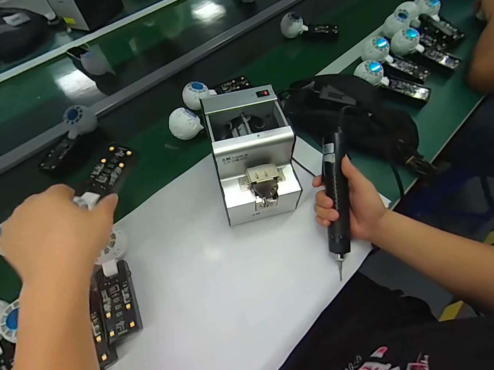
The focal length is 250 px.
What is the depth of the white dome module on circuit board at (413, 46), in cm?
66.2
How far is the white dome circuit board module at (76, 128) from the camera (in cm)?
55.6
